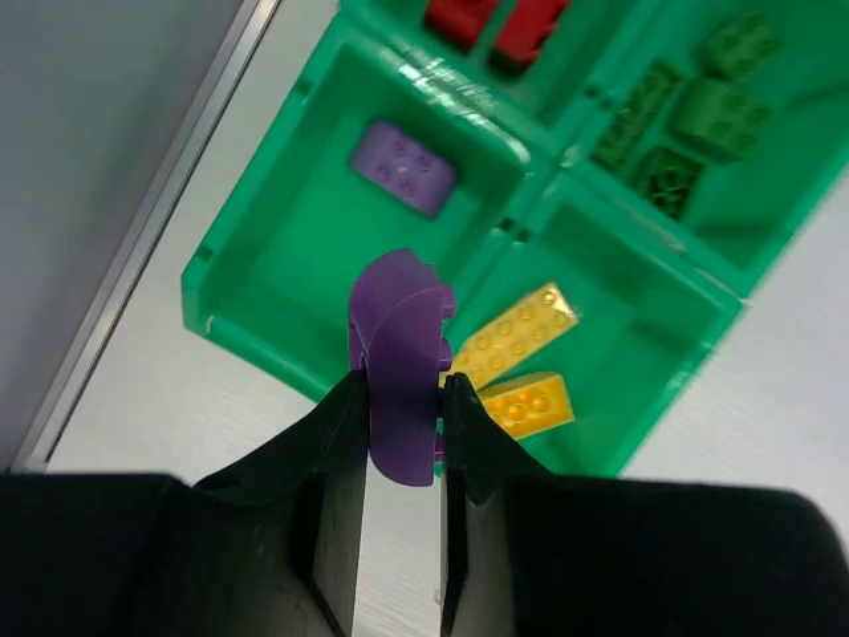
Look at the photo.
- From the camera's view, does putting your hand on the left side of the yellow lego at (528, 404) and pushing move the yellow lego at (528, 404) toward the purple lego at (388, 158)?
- No
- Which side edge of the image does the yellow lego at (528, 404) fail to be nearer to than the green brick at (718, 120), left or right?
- Right
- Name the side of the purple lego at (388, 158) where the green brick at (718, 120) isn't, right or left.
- Left
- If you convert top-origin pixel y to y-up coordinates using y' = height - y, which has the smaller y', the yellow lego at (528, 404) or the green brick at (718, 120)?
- The yellow lego
